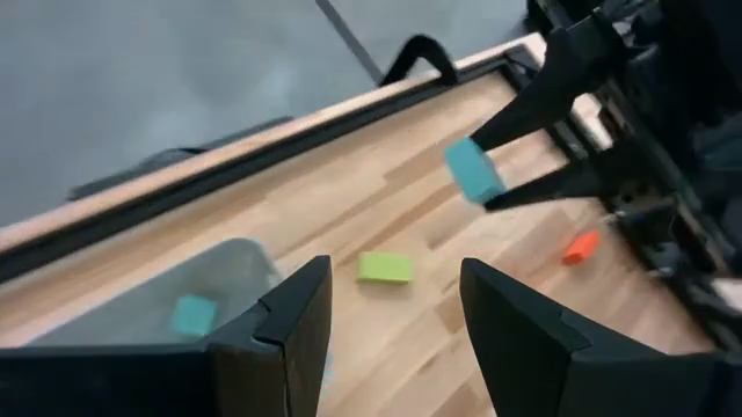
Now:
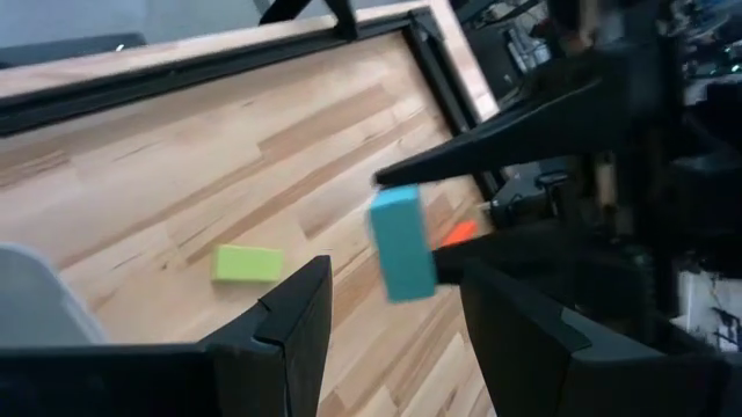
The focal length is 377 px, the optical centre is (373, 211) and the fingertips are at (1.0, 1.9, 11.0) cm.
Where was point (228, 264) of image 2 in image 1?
[370, 268]
